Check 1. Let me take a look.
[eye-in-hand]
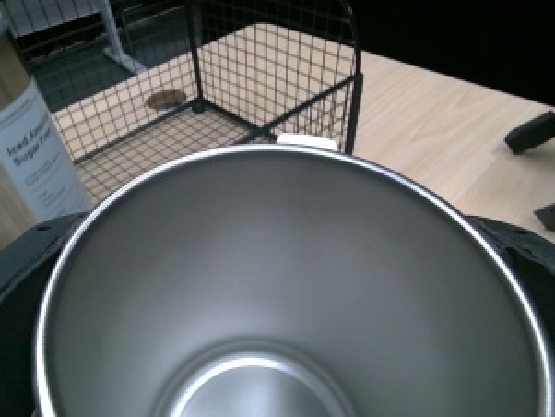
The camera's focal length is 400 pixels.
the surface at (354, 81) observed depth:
296 mm
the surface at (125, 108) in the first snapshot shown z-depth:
465 mm
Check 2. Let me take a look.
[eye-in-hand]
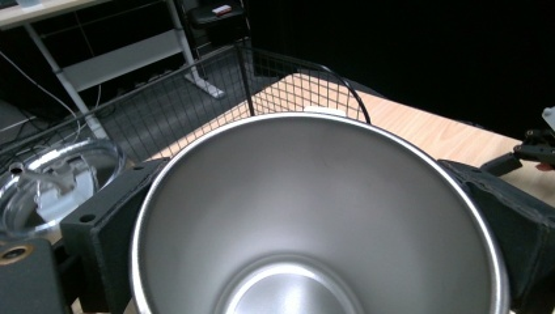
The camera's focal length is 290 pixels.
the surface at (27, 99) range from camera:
1717 mm
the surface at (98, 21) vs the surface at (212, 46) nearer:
The surface at (98, 21)
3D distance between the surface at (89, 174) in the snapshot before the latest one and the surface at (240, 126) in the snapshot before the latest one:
162 mm
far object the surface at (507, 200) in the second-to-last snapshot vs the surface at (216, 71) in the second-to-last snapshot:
The surface at (216, 71) in the second-to-last snapshot
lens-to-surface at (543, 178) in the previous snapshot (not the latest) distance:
364 mm
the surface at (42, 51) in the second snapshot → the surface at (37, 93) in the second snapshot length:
352 mm
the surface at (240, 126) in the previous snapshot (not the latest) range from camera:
428 mm
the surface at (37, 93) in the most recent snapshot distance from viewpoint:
1697 mm
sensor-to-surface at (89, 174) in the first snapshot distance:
372 mm
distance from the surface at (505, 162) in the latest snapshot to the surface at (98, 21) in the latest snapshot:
2014 mm
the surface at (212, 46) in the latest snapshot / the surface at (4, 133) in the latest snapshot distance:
1585 mm
